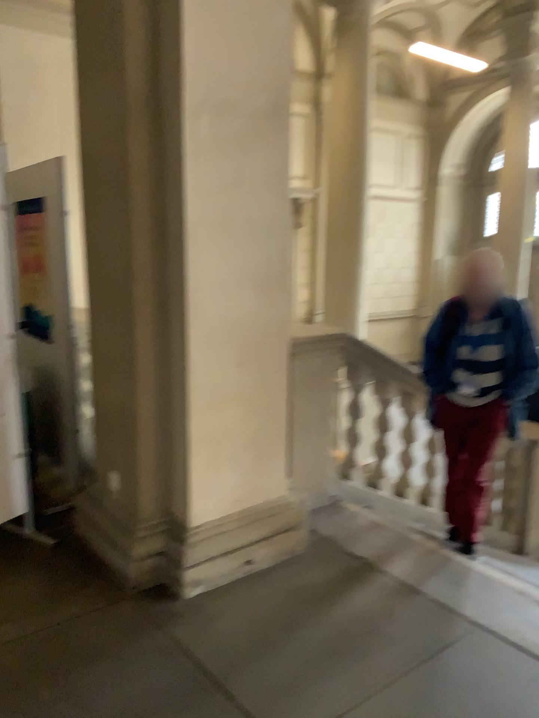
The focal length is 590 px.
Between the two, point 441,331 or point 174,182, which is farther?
point 441,331

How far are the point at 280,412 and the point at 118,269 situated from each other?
0.99 metres

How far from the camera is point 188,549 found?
2570 millimetres

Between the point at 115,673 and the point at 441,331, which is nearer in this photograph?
the point at 115,673

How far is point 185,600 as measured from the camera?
2520mm

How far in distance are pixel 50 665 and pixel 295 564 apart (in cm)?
114

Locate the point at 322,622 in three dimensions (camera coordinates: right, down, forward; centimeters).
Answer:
(21, 106, 237)

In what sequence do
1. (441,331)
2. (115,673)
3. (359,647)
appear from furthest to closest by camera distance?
1. (441,331)
2. (359,647)
3. (115,673)

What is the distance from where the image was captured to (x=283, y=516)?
286cm

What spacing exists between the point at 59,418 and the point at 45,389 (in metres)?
0.20

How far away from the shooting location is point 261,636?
2281mm

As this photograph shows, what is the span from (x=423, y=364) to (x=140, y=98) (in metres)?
1.98

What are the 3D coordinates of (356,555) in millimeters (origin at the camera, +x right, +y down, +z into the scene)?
(417, 965, 2887)

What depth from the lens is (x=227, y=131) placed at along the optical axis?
243 centimetres

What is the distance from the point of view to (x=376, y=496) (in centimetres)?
373

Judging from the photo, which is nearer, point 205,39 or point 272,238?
point 205,39

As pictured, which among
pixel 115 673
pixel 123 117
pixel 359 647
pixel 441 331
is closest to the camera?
pixel 115 673

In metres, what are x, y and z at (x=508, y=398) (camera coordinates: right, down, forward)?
(1.24, 0.22, 3.10)

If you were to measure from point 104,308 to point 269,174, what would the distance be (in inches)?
37.8

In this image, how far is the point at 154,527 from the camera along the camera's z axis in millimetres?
2654

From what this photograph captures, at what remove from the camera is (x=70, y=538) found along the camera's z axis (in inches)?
118

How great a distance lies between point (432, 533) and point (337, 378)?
982 millimetres

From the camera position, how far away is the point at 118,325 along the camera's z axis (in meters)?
2.61
